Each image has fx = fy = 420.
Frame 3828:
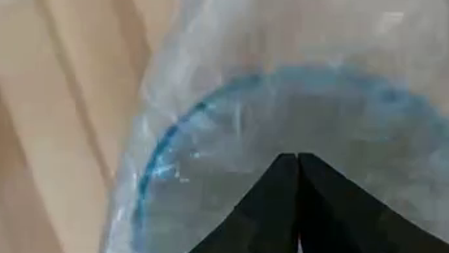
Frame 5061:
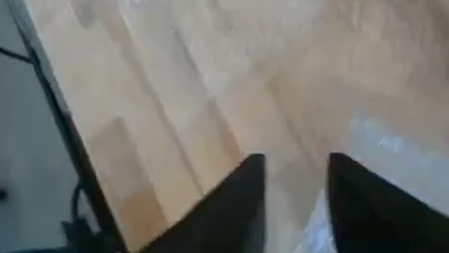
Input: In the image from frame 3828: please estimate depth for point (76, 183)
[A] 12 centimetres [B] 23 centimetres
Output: [B] 23 centimetres
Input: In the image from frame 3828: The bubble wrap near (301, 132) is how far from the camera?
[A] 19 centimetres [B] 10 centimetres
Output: [A] 19 centimetres
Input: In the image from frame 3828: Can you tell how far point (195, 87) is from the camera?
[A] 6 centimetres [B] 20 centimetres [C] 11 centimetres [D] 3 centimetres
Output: [B] 20 centimetres
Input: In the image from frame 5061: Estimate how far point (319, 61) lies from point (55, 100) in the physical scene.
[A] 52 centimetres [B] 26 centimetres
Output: [B] 26 centimetres
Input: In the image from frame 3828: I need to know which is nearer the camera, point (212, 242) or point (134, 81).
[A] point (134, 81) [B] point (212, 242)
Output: [B] point (212, 242)
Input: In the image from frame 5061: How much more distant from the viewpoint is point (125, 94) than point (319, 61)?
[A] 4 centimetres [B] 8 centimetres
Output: [B] 8 centimetres
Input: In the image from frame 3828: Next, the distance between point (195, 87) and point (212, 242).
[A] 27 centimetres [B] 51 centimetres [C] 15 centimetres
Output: [C] 15 centimetres
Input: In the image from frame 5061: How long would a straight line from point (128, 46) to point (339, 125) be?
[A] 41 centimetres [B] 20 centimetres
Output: [B] 20 centimetres
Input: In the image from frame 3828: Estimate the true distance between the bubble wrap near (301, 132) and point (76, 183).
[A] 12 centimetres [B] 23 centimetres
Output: [A] 12 centimetres
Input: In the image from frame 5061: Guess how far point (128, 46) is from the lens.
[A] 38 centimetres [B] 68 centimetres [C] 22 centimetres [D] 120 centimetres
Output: [A] 38 centimetres
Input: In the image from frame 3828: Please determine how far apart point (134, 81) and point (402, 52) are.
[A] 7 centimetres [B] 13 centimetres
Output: [B] 13 centimetres
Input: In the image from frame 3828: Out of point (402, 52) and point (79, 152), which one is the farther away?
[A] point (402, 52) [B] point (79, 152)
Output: [B] point (79, 152)
